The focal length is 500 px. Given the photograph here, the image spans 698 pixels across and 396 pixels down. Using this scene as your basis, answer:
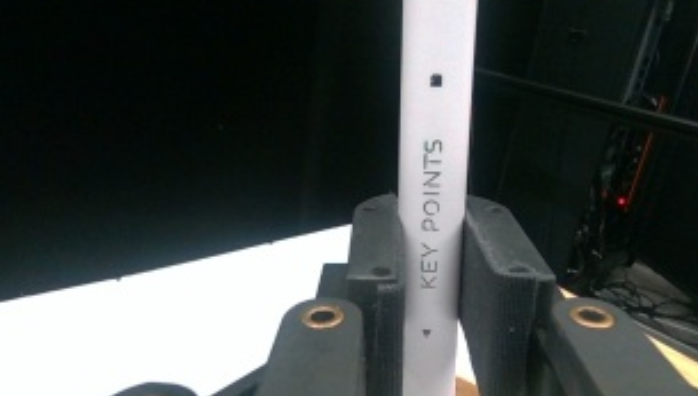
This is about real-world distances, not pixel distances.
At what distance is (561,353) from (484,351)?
16 millimetres

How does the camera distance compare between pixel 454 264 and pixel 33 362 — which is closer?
pixel 454 264

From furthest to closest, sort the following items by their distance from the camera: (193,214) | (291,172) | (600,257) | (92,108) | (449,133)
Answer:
1. (600,257)
2. (291,172)
3. (193,214)
4. (92,108)
5. (449,133)

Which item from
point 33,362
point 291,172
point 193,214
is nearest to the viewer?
point 33,362

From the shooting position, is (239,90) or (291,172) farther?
(291,172)

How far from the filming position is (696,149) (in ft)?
5.214

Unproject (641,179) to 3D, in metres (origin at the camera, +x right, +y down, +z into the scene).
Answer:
(1.083, -0.068, 1.774)

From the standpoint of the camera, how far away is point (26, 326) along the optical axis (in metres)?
0.309

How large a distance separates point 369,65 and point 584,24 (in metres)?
0.586

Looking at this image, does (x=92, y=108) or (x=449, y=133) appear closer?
(x=449, y=133)

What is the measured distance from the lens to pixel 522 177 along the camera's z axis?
4.589ft

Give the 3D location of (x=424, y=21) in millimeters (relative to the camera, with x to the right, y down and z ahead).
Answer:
(12, -29, 81)

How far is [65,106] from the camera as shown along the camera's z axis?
91.5cm

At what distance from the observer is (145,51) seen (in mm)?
963

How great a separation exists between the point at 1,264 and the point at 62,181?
0.184 m

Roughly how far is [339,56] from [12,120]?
2.241 feet

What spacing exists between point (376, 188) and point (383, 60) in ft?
1.169

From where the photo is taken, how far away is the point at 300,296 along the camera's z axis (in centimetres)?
37.6

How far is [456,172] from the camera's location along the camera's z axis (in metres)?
0.084

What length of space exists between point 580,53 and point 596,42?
4.7 centimetres

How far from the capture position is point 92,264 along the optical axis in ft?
3.409

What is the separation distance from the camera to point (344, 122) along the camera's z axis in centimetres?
129.0

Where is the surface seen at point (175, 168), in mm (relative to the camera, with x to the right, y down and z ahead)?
(-365, -62, 1072)
